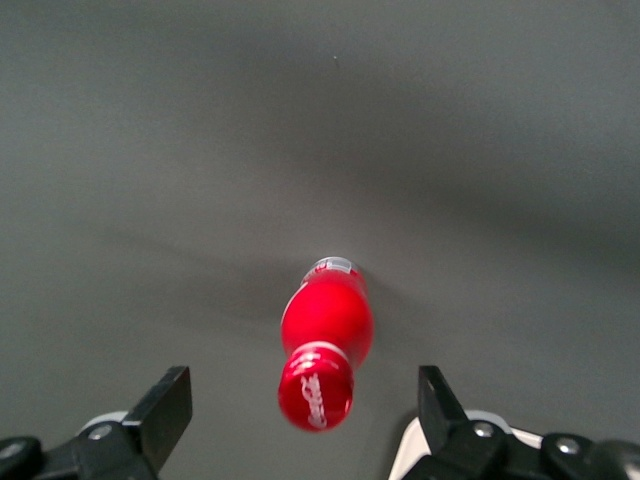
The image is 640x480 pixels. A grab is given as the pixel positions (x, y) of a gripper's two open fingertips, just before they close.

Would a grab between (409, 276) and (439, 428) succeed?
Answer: No

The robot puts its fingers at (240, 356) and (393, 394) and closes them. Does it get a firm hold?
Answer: Yes

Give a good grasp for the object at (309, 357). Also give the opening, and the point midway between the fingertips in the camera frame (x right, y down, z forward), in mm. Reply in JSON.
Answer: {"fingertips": [[261, 344], [380, 348]], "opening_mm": 54, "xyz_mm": [-2, 48, 176]}

